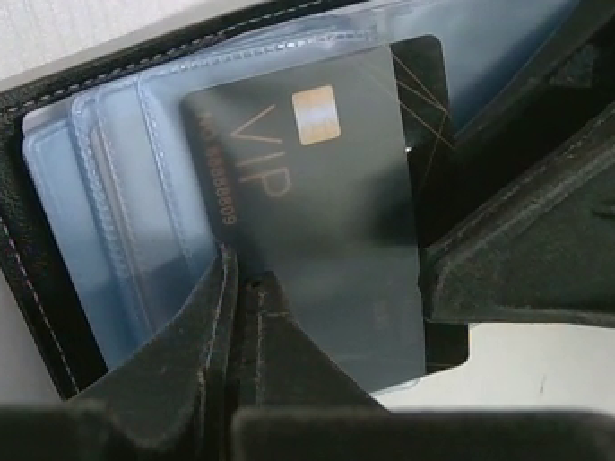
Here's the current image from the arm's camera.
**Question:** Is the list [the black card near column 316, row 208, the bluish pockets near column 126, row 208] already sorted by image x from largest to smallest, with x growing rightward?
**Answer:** yes

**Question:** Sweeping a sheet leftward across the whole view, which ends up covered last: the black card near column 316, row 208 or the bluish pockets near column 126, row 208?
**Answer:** the bluish pockets

